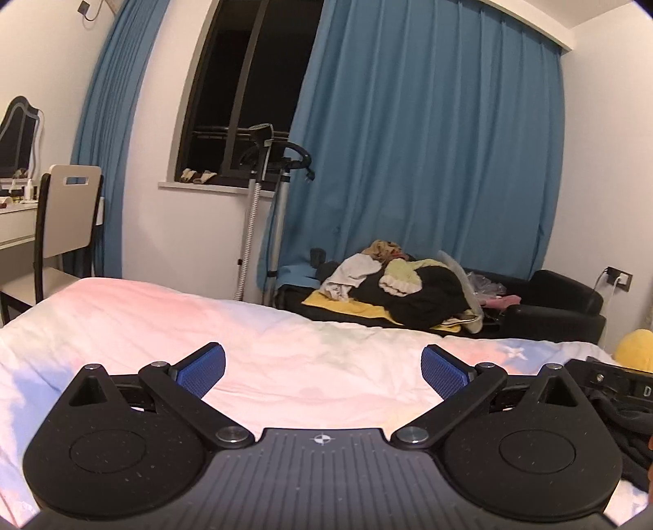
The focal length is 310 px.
How far away from the viewer does the pole stand at column 250, row 217 sit in metres? Roughly is fine.
Around 1.3 m.
Judging from the image, how far is the pole stand at column 250, row 217 from the chair at column 64, row 219 in metres? Roughly is fine.
I get 0.8 m.
depth check: point column 193, row 157 beyond the black sofa at column 563, row 301? Answer yes or no.
Yes.
How far is the curtain at column 428, row 163 from where the picture was taken in metres? Roughly is fine.
Looks like 1.6 m.
How far back from the lens is point column 572, row 217 in metres? Roughly is fine.
1.5 m, roughly.
Roughly how far is the curtain at column 428, row 163 from the black sofa at column 563, row 301 in the actual scene in metres? Roughly is fine.
My estimate is 1.1 m.
